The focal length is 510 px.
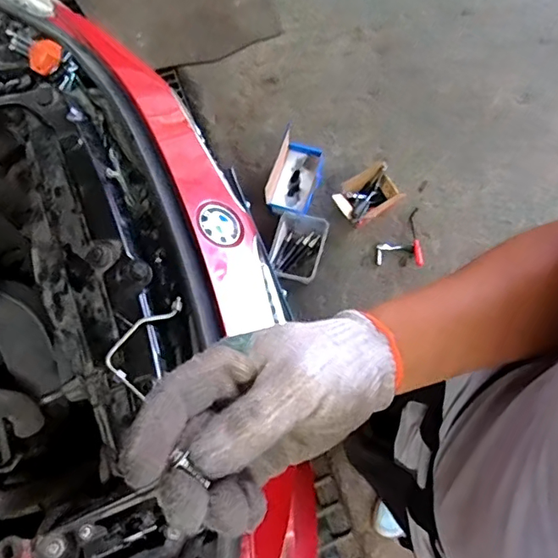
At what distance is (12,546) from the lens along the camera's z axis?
781 millimetres

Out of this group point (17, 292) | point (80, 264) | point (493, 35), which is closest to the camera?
point (80, 264)

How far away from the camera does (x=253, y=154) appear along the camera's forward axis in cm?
161.8

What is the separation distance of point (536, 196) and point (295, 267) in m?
0.749

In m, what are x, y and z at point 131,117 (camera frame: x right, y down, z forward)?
(-0.267, -0.295, 0.921)

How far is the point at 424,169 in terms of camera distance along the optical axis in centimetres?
153.8

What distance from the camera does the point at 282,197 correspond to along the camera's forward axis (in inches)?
59.96

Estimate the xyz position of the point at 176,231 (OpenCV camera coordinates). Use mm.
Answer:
(-170, -80, 855)

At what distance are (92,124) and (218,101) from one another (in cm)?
76.8

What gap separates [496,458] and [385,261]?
1.156m

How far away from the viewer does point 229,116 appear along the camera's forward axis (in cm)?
163.2

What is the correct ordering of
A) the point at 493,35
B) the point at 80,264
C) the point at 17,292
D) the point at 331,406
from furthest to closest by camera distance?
the point at 493,35 > the point at 17,292 > the point at 80,264 > the point at 331,406

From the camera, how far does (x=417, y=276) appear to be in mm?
1500

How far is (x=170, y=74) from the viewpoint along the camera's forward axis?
165.2 centimetres

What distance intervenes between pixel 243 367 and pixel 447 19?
1.616m

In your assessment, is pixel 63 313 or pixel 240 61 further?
pixel 240 61

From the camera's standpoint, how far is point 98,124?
936 millimetres

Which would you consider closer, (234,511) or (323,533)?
(234,511)

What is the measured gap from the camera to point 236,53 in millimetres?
1620

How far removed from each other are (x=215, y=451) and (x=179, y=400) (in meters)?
0.032

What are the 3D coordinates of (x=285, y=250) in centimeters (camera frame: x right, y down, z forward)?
(2.1, -8.7, 150.8)

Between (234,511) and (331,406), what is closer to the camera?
(234,511)

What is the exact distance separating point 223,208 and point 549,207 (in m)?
1.059
